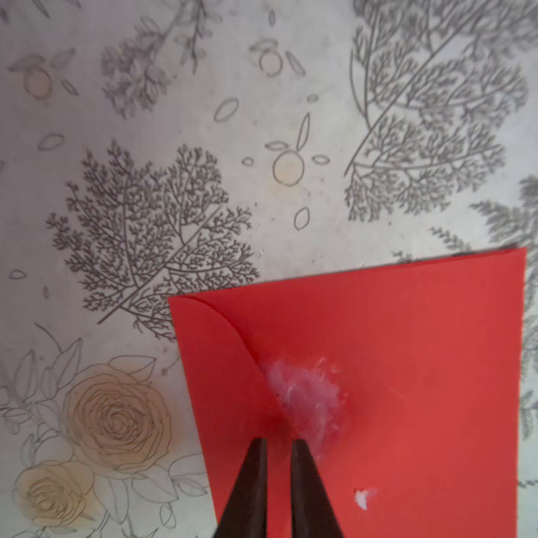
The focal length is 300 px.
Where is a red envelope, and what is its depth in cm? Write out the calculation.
Pixel: (396, 342)
Edge pixels: (199, 434), (518, 392)
Apparent size = √((518 − 199)² + (434 − 392)²) = 322 px
True size ≈ 10.7 cm
Depth = focal length × true size ÷ apparent size = 300 × 10.7 ÷ 322 = 10.0 cm
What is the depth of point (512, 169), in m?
0.08
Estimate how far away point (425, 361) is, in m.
0.10
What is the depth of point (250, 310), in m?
0.09
